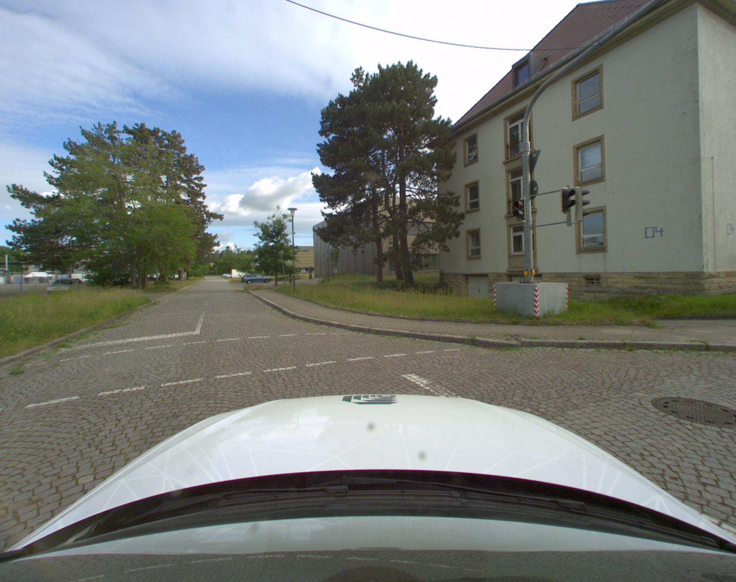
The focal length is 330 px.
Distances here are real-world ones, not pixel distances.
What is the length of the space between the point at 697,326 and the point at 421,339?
6665 mm

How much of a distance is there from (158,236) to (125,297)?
1555 cm

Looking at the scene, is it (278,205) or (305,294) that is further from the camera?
(278,205)

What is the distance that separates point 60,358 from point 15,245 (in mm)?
37774

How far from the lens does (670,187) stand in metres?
13.7

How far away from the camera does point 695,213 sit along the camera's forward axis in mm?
13087

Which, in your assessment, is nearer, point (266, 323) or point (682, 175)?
point (266, 323)

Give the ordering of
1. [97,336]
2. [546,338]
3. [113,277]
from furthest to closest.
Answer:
[113,277], [97,336], [546,338]

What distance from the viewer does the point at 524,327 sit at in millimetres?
8311

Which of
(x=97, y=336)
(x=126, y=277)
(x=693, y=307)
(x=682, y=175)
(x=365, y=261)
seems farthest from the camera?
(x=365, y=261)

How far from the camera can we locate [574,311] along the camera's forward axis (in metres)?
9.30

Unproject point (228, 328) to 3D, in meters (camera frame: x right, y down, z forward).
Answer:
(-3.98, 1.04, 9.43)

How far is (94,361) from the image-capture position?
20.3 feet

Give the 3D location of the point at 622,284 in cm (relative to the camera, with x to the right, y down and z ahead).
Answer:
(1199, -34, 1566)

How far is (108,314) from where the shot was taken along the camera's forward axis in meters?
12.8

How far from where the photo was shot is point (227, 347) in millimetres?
6985

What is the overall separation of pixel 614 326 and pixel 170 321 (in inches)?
512

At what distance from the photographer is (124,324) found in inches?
453

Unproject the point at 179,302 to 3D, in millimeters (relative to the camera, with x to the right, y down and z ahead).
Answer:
(-10969, 653, 19030)

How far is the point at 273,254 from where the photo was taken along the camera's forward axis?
3083 cm

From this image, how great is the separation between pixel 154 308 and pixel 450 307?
48.4 feet

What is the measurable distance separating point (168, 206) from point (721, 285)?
36462 mm

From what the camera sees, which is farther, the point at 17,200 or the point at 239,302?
the point at 17,200
